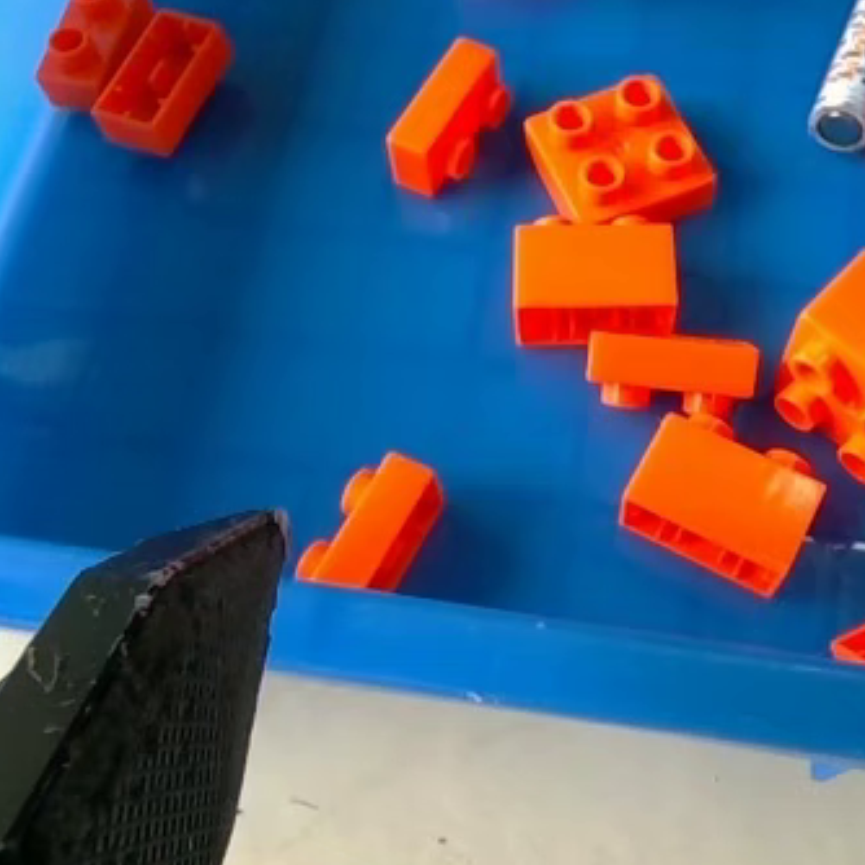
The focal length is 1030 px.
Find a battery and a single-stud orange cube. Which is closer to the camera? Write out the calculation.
Battery: at (848, 107), depth ~ 20.3 cm
Single-stud orange cube: at (734, 508), depth ~ 17.0 cm
Comparison: 17.0 < 20.3
Answer: single-stud orange cube
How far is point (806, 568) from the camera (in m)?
0.180
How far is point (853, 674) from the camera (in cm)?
12.4
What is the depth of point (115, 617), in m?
0.071
